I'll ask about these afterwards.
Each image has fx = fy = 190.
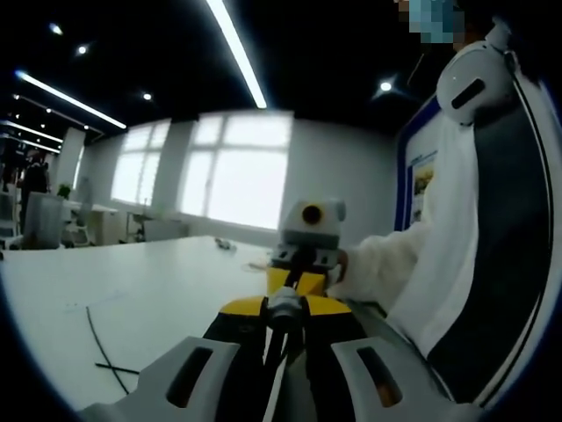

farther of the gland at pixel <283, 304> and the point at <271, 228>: point at <271, 228>
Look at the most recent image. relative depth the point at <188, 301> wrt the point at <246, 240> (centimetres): -194
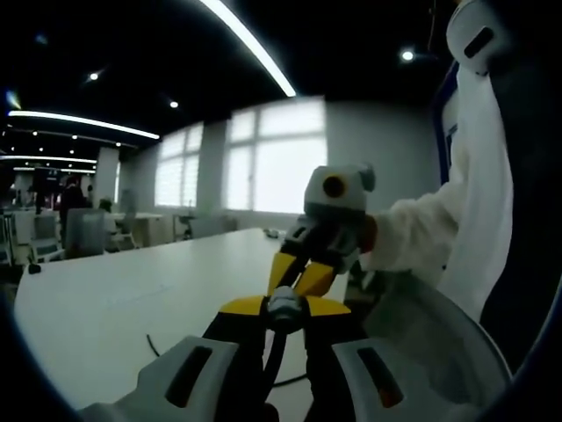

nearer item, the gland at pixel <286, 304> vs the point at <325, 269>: gland at pixel <286, 304>
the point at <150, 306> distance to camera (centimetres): 40
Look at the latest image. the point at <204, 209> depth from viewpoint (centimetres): 310
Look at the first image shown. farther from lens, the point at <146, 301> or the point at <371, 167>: point at <371, 167>
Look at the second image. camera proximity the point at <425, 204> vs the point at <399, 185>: point at <425, 204>
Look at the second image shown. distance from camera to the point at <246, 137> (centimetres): 280
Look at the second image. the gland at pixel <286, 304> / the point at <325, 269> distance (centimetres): 6
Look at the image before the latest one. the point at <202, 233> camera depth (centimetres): 258
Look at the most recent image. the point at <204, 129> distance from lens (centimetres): 309
